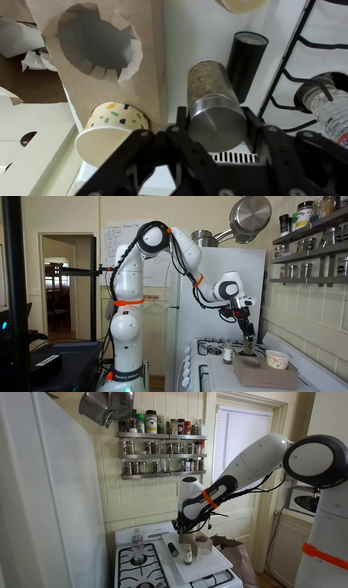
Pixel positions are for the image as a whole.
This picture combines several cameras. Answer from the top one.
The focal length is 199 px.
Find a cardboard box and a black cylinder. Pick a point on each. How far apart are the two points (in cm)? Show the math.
Cardboard box: pixel (81, 92), depth ~ 23.6 cm
Black cylinder: pixel (247, 65), depth ~ 25.0 cm
Offset in the image plane ~ 20.4 cm
Depth offset = 25.0 - 23.6 = 1.4 cm
Straight-line distance = sqrt(offset in the image plane**2 + depth offset**2) = sqrt(20.4**2 + 1.4**2) = 20.4 cm
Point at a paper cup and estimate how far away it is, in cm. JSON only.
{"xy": [117, 116], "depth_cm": 22.1}
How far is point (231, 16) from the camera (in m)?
0.25
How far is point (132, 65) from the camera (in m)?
0.21
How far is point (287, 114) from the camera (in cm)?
42.2
